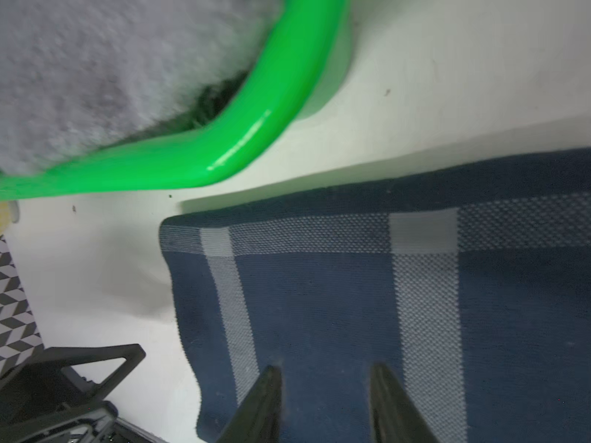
How far away does the scarf at column 436, row 307 sit from the point where this was shot? Roughly is fine.
About 13 centimeters.

how far apart pixel column 163, row 223 and pixel column 387, row 41
Roughly is fine.
That's roughly 20 centimeters.

Give me the depth of pixel column 286, row 75. Roughly is fine.
Pixel column 286, row 75 sits about 6 centimeters away.

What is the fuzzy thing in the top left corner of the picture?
Grey plush fabric

Using depth, how far is the scarf at column 436, row 307 from pixel column 507, row 38? Roughly is fine.
Estimated: 12 centimeters.

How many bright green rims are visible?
Just one

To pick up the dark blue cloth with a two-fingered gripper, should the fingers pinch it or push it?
Pinch

